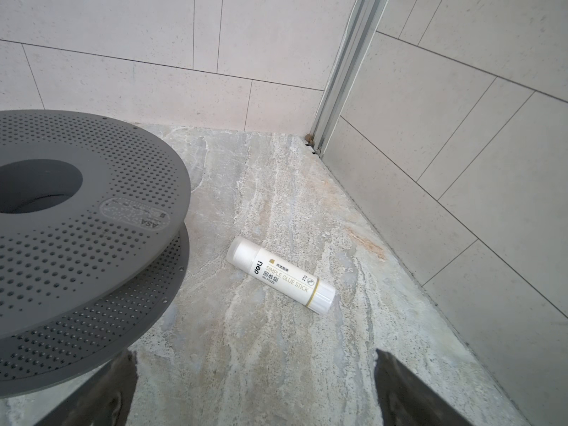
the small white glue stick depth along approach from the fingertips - 103mm
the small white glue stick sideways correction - right 25mm
